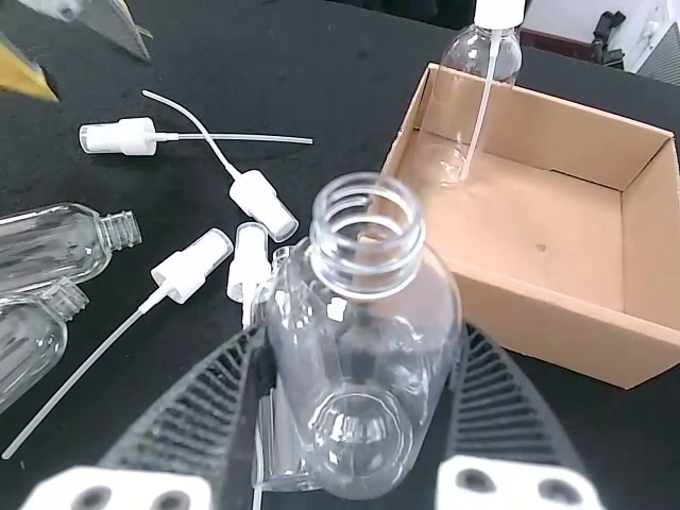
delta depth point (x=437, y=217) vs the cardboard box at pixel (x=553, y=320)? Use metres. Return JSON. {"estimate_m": 0.078}
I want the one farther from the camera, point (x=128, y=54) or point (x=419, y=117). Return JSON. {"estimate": "point (x=128, y=54)"}
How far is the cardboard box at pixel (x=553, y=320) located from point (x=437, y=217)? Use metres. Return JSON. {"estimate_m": 0.102}
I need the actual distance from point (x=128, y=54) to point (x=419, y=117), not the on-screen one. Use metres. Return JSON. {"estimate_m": 0.230}
